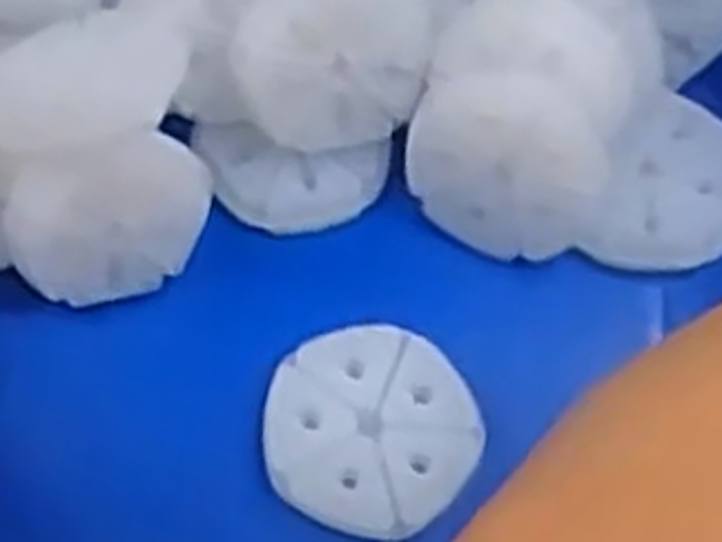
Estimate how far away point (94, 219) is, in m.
0.286
